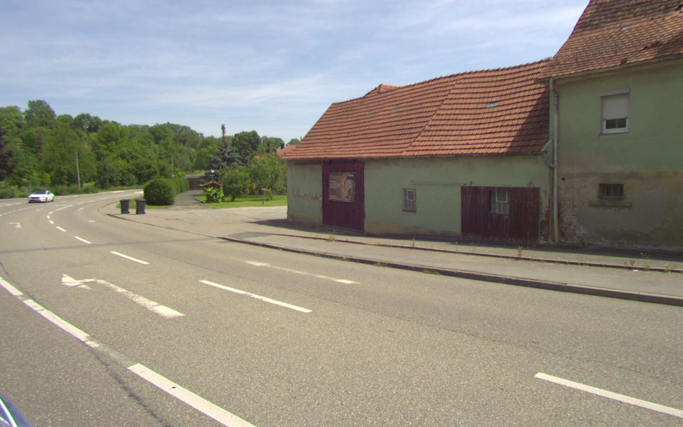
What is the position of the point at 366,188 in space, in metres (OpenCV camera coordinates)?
(1.20, -1.16, 20.72)

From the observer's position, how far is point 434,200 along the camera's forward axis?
1719 centimetres

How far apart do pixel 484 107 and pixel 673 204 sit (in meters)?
8.23

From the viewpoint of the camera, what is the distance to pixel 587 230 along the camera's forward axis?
505 inches

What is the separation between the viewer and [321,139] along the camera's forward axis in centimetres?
2668

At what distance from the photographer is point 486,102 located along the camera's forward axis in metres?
17.7

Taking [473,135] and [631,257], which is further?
[473,135]

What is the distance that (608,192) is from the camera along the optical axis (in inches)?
488

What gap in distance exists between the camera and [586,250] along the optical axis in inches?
492

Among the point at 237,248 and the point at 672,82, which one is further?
the point at 237,248

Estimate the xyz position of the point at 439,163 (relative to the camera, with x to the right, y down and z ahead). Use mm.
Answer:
(3844, -1907, 16787)

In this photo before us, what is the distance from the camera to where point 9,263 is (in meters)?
10.9

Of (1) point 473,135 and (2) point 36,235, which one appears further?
(2) point 36,235

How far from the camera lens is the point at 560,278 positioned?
25.1ft

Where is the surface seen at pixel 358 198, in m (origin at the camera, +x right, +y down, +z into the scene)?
(0.87, -0.74, 21.30)

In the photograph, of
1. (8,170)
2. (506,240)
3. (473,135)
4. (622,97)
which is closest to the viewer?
(622,97)

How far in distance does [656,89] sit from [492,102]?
22.3ft

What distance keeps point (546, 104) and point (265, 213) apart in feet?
90.2

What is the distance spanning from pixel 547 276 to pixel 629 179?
246 inches

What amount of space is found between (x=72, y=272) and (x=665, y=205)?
1463 cm

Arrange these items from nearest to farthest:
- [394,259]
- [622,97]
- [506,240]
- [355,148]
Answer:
[394,259] < [622,97] < [506,240] < [355,148]

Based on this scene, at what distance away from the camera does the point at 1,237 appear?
17921mm

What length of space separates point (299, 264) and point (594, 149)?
30.2 ft
